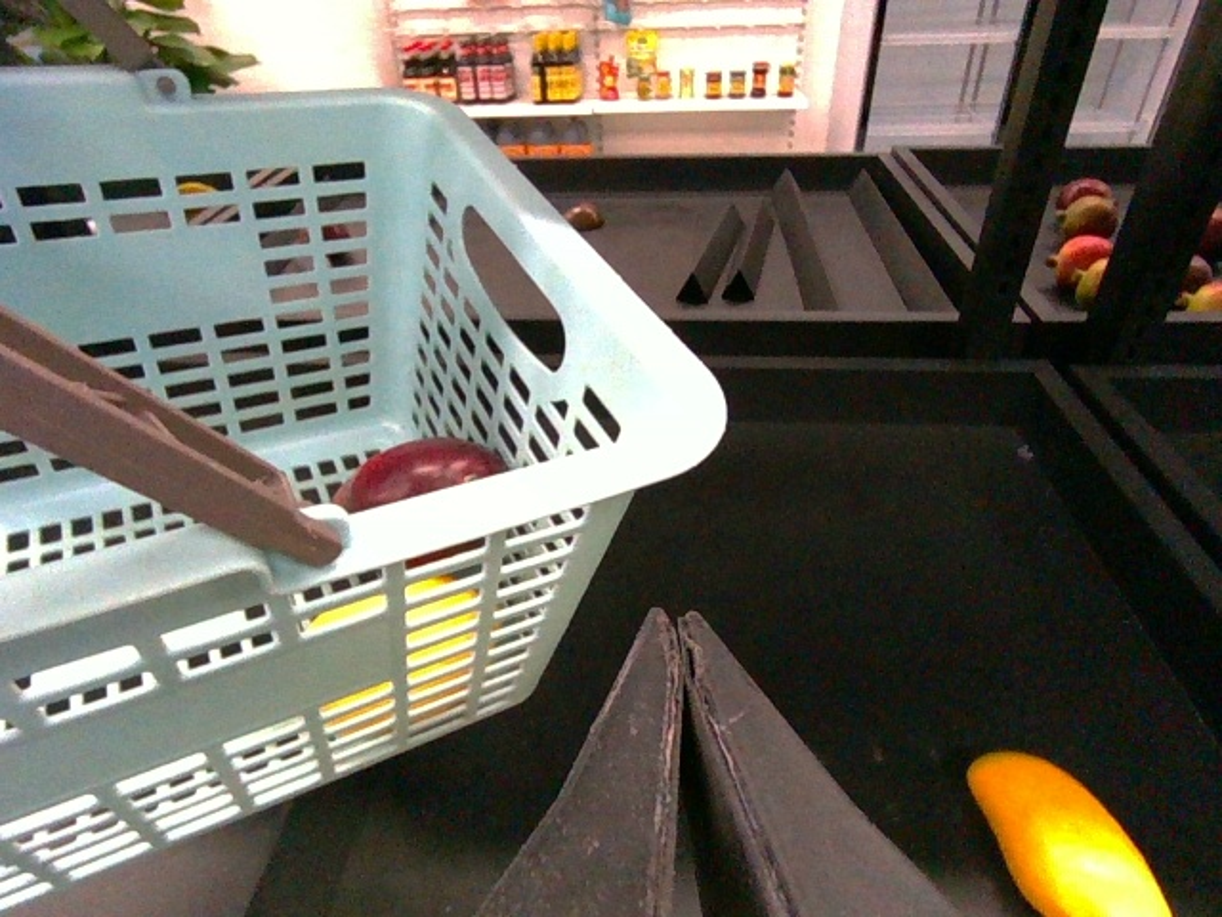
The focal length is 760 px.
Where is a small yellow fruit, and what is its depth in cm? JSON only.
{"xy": [1075, 864], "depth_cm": 39.1}
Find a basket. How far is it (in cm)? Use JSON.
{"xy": [197, 677], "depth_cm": 19.3}
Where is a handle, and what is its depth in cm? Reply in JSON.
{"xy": [73, 409], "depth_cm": 11.4}
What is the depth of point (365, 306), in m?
0.44
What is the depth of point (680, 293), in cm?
108.7
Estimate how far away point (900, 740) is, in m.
0.51
